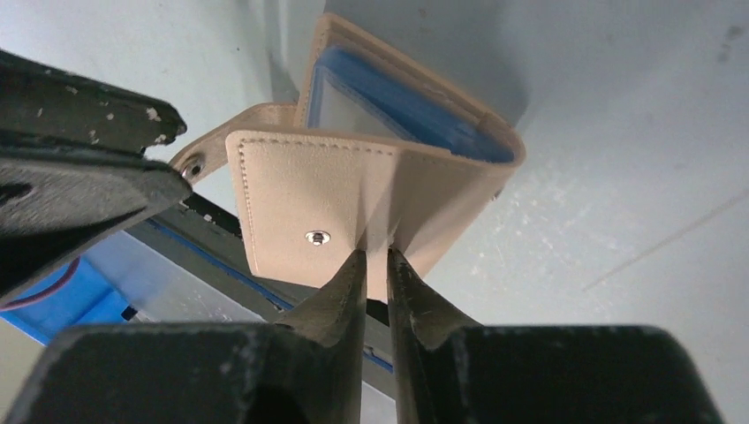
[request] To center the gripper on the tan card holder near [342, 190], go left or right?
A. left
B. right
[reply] A
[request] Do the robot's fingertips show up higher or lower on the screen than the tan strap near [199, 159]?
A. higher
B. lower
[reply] B
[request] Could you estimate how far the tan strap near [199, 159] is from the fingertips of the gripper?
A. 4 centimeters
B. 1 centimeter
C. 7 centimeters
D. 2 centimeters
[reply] C
